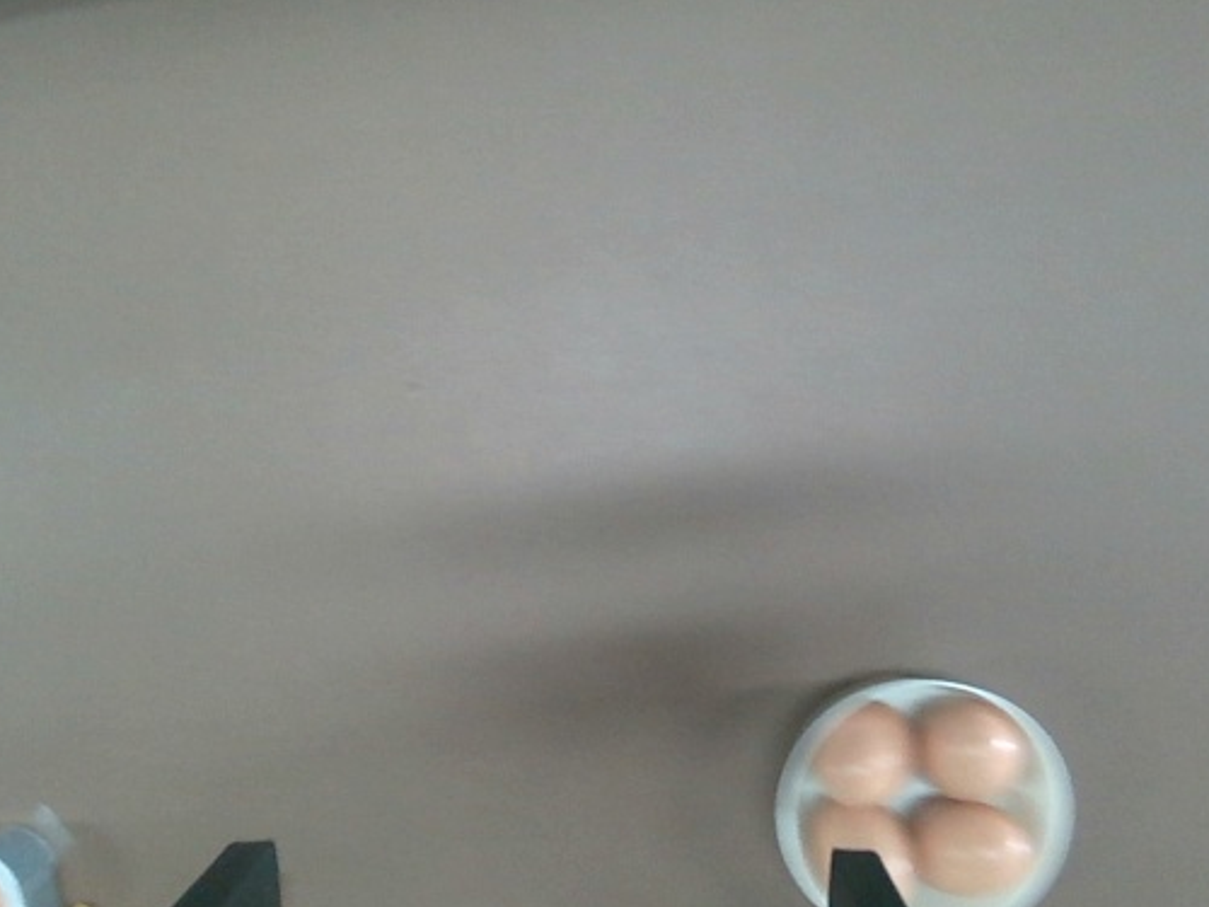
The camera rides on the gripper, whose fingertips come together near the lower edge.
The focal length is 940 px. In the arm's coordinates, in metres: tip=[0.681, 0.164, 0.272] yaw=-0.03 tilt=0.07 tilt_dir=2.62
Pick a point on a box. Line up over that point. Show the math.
Box: at (32, 862)
Going straight down, the gripper lands at: (631, 605)
Offset right in the image ≈ -0.292 m
Offset up in the image ≈ -0.122 m
Image right, in the arm's axes = (cos(yaw), sin(yaw)) = (cos(-0.03), sin(-0.03)) = (1.000, -0.030)
Image up, in the arm's axes = (-sin(yaw), cos(yaw)) = (0.030, 1.000)
Move = offset right × image right + offset up × image up = -0.292 × (1.000, -0.030) + (-0.122) × (0.030, 1.000) = (-0.296, -0.113) m
Goal = tip + move = (0.681, 0.164) + (-0.296, -0.113) = (0.385, 0.051) m
Distance to move = √((-0.296)² + (-0.113)²) = 0.317 m
Lined up already (within 0.02 m)? 0.317 ≥ 0.02, so no
